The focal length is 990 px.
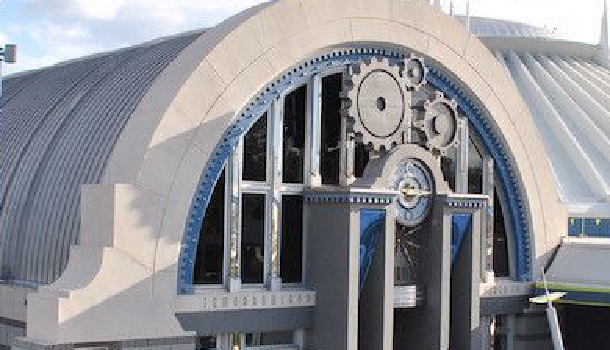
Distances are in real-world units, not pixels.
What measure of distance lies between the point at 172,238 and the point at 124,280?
1379 millimetres

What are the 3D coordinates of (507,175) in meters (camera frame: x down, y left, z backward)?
(0.02, -5.48, -26.47)

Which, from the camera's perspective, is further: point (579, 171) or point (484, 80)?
point (579, 171)

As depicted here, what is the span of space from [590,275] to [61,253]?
45.3ft

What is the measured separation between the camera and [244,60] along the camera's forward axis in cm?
2089

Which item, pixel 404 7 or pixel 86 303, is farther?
pixel 404 7

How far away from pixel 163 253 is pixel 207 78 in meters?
3.69

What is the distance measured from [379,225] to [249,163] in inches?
127

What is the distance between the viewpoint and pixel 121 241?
1894 cm

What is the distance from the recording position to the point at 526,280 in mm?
26894

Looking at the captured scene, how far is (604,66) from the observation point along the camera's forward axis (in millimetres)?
50756

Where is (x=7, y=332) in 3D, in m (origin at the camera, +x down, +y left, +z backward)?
(3.59, 6.79, -22.77)

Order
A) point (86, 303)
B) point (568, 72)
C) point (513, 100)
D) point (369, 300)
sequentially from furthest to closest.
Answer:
point (568, 72), point (513, 100), point (369, 300), point (86, 303)

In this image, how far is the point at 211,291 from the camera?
20.7 m

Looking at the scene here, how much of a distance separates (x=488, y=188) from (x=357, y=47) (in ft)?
19.1

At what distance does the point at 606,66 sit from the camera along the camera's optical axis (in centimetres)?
5082

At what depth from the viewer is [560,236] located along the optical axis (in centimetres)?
2785

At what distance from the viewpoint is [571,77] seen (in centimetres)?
4624

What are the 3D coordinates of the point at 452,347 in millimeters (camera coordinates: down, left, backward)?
(4245, -3635, -24094)

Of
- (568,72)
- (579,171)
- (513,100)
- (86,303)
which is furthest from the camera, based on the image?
(568,72)

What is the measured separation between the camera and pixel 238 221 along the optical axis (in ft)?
69.6

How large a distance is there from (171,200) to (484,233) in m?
9.05

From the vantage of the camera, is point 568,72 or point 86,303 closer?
point 86,303
